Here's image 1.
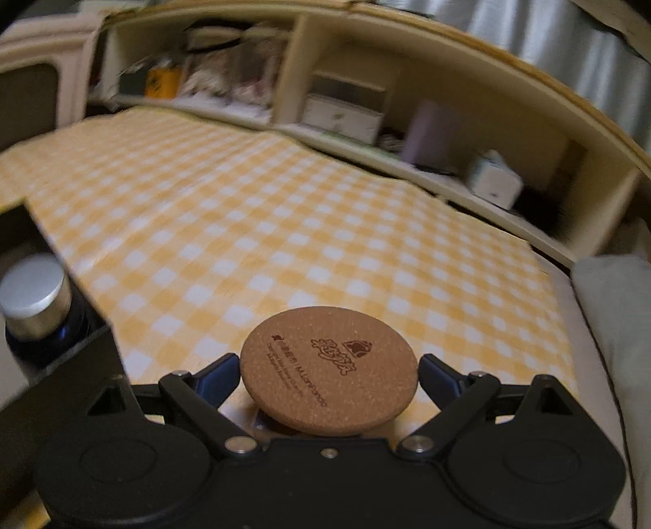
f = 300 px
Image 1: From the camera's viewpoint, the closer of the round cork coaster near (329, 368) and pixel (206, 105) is the round cork coaster near (329, 368).
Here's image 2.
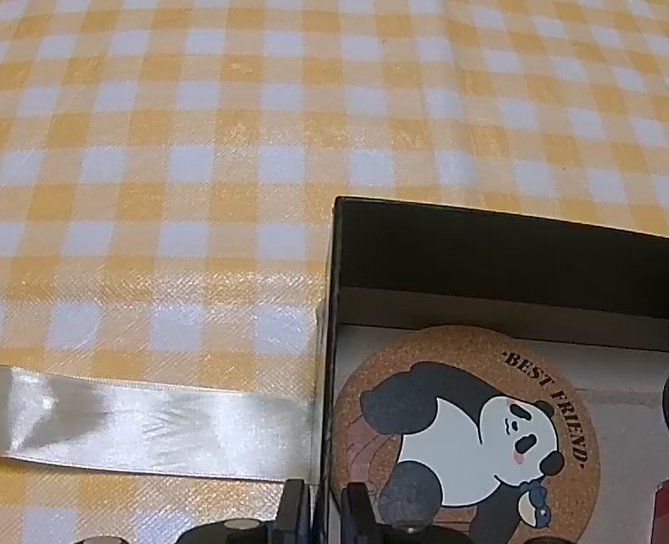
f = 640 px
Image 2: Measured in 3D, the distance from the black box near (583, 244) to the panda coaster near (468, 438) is 73 millimeters.
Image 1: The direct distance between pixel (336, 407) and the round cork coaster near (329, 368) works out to 19 millimeters.
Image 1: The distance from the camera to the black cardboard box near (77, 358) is 91 millimeters.
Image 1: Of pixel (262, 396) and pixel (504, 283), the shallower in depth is pixel (262, 396).
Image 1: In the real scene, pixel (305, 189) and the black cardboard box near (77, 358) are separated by 351 millimeters, point to point.
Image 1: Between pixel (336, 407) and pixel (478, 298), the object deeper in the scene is pixel (478, 298).
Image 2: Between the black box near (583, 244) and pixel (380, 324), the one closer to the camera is the black box near (583, 244).
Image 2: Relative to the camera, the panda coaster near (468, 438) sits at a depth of 202 millimeters.
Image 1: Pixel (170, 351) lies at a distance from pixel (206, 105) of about 650 millimeters.
